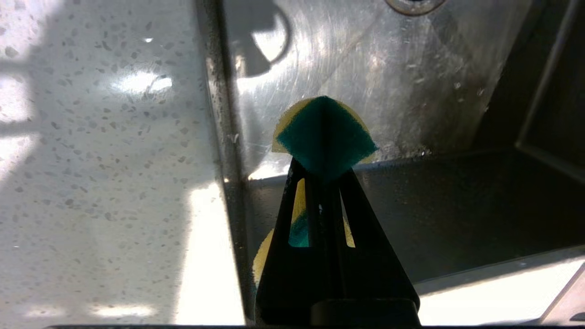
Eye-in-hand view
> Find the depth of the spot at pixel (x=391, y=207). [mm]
383
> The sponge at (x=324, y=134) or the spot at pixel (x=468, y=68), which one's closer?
sponge at (x=324, y=134)
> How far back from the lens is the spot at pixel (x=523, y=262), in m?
0.306
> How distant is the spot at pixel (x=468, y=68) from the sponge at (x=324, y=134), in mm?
412
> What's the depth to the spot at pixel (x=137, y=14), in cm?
12.0
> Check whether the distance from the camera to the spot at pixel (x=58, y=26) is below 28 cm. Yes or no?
Yes.
